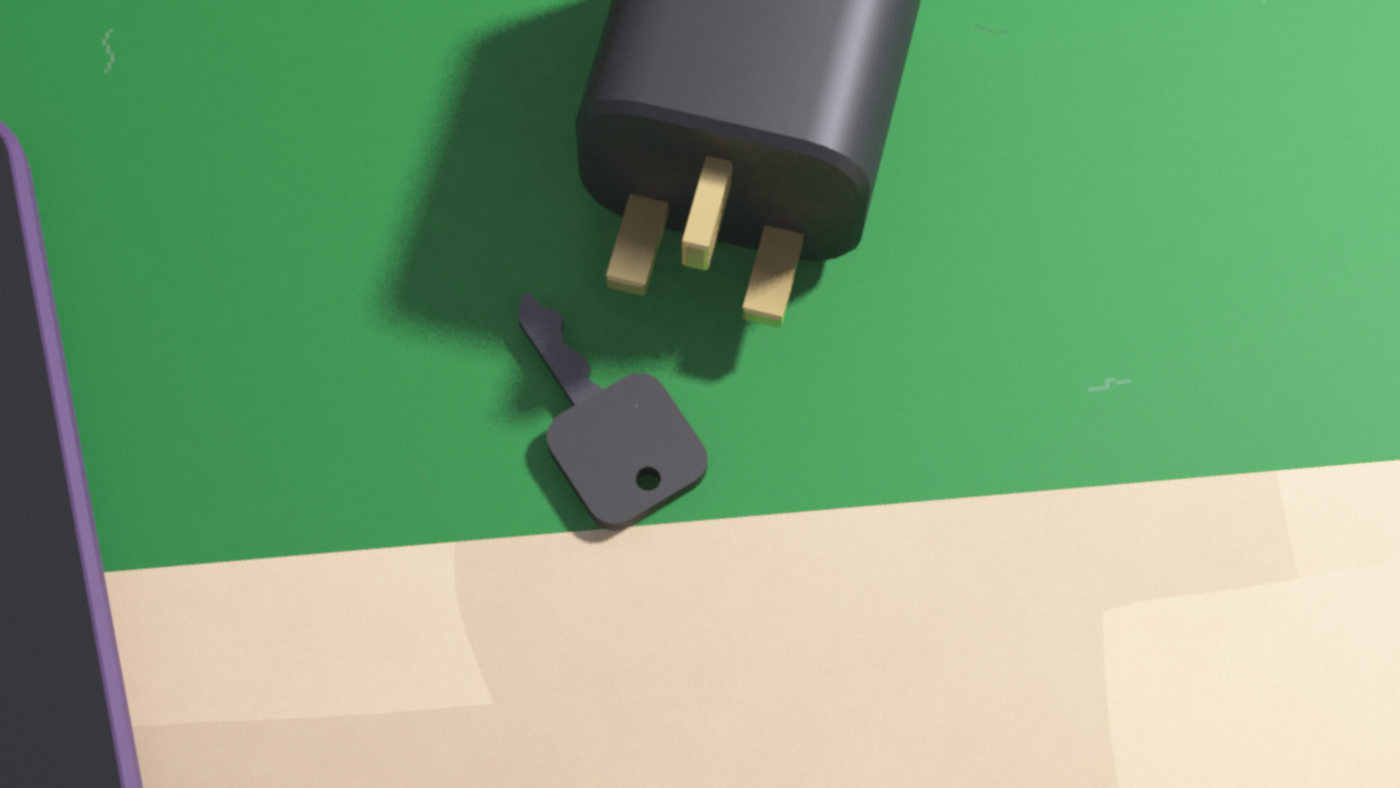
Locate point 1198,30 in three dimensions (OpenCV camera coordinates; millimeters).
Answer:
(85, -62, 412)

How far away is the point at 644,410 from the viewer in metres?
0.380

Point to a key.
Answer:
(613, 431)

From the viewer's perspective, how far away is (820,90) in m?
0.361

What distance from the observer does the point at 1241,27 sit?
412 millimetres

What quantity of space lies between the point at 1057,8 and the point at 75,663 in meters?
0.194

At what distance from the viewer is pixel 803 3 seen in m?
0.367

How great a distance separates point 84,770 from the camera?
13.91 inches

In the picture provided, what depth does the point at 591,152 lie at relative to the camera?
0.376 meters

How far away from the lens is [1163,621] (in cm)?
37.3

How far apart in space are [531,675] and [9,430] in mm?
89

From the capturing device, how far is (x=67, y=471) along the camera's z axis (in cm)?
37.1

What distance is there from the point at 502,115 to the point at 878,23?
0.232ft

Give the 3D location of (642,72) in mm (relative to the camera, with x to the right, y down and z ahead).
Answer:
(-9, -48, 362)

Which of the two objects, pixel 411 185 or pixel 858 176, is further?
pixel 411 185

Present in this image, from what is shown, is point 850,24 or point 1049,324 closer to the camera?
point 850,24

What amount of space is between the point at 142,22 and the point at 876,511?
149mm
